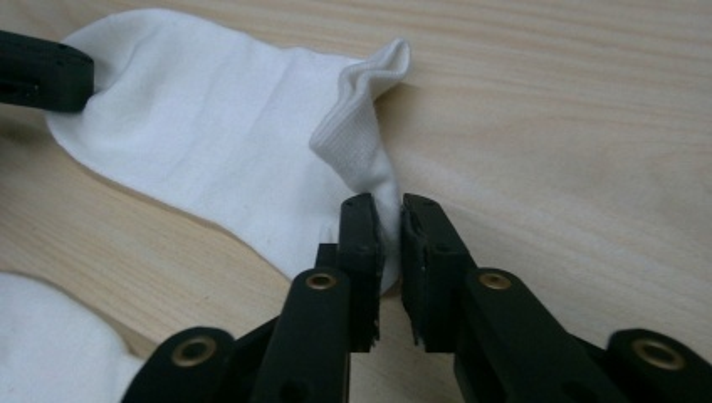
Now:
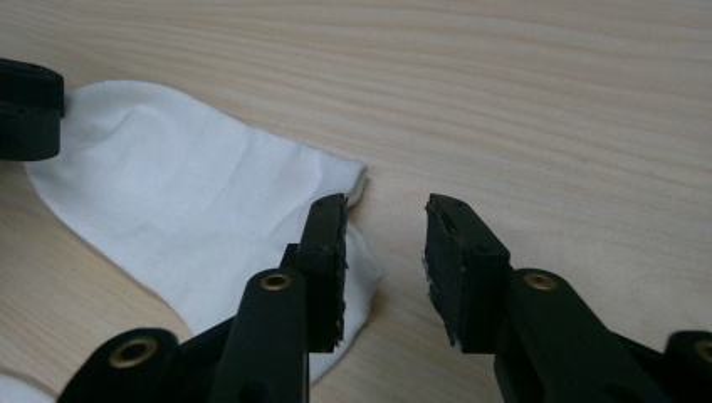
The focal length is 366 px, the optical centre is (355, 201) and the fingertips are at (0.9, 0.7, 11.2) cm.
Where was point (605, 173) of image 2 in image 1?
[624, 57]
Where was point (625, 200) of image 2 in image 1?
[644, 81]
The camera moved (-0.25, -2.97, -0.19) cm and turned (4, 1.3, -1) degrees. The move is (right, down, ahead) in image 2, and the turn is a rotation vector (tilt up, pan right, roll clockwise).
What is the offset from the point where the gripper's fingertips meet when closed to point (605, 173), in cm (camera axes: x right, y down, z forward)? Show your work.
Same point in image 1: (624, 57)
Lens distortion: small
With the camera's turn undone = (624, 57) rotated by (-4, -1.3, 1) degrees = (607, 92)
Parallax in y = 92 - 173 = -81 px
Pixels from centre = 92 - 201 = -109 px
Depth = (focal length * move down - pixels from centre * move ahead) / parallax = (366 * (-2.97) - (-109) * (-0.19)) / (-81) = (-1087.02 - 20.71) / (-81) = -1107.73 / (-81) = 13.7 cm
Right of the camera = (x - centre x) * depth / focal length = (605 - 355) * 13.7 / 366 = 9.4 cm
Down from the camera = (y - centre y) * depth / focal length = (173 - 201) * 13.7 / 366 = -1.0 cm
Offset = (right, down, depth) - fingertips = (9.4, -1.0, 13.7) - (0.9, 0.7, 11.2) = (8.5, -1.7, 2.5) cm
Between the fingers? no
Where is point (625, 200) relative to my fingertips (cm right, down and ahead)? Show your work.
Same point in image 1: (644, 81)
Lens distortion: small
With the camera's turn undone = (644, 81) rotated by (-4, -1.3, 1) degrees = (627, 115)
Parallax in y = 115 - 200 = -85 px
Pixels from centre = 115 - 201 = -86 px
Depth = (focal length * move down - pixels from centre * move ahead) / parallax = (366 * (-2.97) - (-86) * (-0.19)) / (-85) = (-1087.02 - 16.34) / (-85) = -1103.36 / (-85) = 13.0 cm
Right of the camera = (x - centre x) * depth / focal length = (625 - 355) * 13.0 / 366 = 9.6 cm
Down from the camera = (y - centre y) * depth / focal length = (200 - 201) * 13.0 / 366 = 0.0 cm
Offset = (right, down, depth) - fingertips = (9.6, 0.0, 13.0) - (0.9, 0.7, 11.2) = (8.7, -0.7, 1.8) cm
Between the fingers? no
